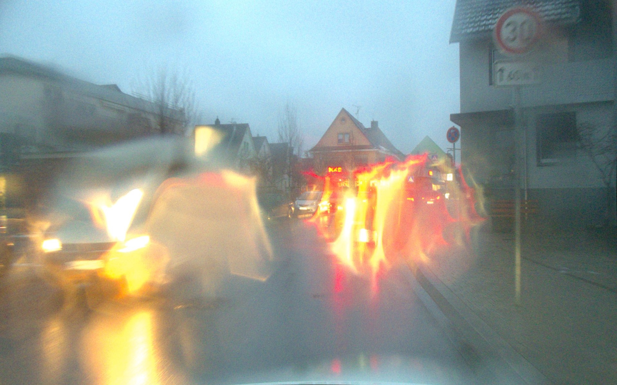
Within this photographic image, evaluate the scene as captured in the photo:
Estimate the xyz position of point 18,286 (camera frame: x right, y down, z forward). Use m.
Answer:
(-5.25, 1.66, 9.23)

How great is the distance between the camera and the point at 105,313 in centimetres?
779

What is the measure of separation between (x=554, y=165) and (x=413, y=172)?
167 feet

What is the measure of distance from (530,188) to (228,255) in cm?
1022

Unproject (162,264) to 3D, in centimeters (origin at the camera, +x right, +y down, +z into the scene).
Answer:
(-247, 118, 851)

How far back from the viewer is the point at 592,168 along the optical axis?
1599cm

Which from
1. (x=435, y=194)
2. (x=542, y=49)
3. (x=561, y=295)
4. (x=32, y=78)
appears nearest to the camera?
(x=542, y=49)

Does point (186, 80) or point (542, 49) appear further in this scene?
point (186, 80)

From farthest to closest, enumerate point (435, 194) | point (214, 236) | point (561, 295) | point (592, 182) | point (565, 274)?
point (435, 194) → point (592, 182) → point (214, 236) → point (565, 274) → point (561, 295)

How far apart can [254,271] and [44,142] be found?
3422cm

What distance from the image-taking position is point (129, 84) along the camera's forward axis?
18512 mm

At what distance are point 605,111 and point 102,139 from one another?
130 ft

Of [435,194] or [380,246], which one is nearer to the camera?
[380,246]

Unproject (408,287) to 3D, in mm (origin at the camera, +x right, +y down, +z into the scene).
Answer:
(1547, 1516, 8405)

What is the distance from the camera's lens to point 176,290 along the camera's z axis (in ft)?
26.9

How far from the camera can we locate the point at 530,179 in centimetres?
1678

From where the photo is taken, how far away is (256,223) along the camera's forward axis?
26688 millimetres

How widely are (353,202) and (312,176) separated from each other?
28.1 meters

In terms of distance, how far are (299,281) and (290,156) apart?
2325 centimetres

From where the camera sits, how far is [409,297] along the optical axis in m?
7.50

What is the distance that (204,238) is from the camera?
1035cm

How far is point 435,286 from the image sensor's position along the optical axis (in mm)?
8310

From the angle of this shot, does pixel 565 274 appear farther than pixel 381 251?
No
